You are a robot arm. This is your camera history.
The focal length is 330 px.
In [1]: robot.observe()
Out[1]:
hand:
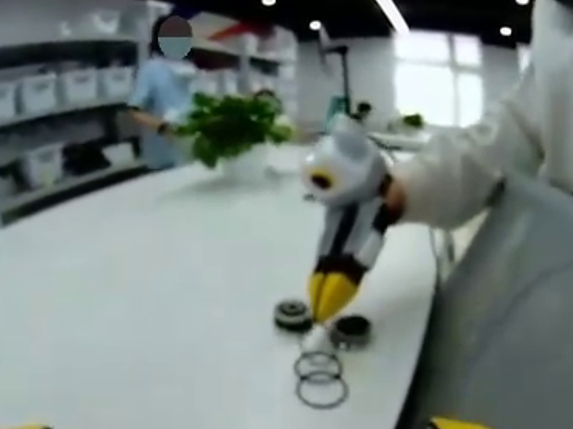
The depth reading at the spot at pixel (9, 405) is 0.6 feet.
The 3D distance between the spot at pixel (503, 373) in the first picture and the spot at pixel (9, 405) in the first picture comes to 1.4 feet.
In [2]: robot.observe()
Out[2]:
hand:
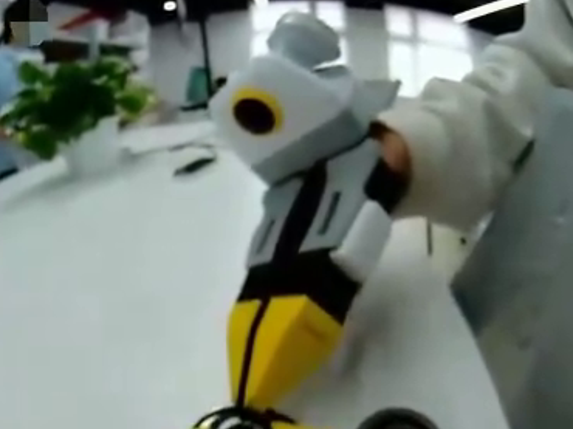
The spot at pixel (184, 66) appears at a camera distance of 14.3 feet.
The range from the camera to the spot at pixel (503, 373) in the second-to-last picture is 0.5 feet.
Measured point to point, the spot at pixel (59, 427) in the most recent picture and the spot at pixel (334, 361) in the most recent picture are 0.5 feet apart.
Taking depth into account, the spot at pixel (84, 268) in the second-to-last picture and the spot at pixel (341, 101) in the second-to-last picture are 6.7 feet apart.
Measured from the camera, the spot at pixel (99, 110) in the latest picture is 2.0 feet away.
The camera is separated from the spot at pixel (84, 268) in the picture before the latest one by 1.6 feet.
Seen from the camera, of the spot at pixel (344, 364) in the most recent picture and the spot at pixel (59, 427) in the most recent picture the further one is the spot at pixel (344, 364) in the most recent picture.
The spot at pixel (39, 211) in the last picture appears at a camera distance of 1.5 feet.
